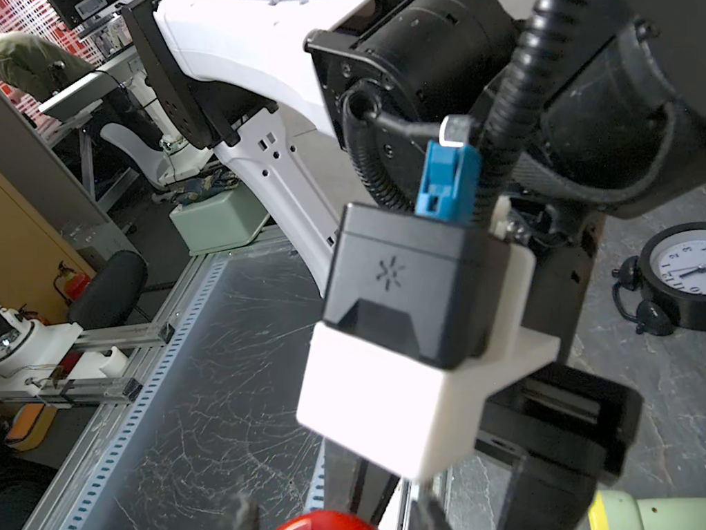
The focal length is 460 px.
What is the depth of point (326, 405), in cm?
9.5
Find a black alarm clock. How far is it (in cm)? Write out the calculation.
Location: (703, 276)
Opposite edges: (694, 222), (703, 329)
Size in pixels = √((703 − 694)² + (329 − 222)²) = 107 px
Physical size ≈ 10.8 cm
Distance = focal length × physical size ÷ size in pixels = 460 × 10.8 ÷ 107 = 46.4 cm
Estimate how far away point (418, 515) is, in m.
0.086
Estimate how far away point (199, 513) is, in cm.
56.1
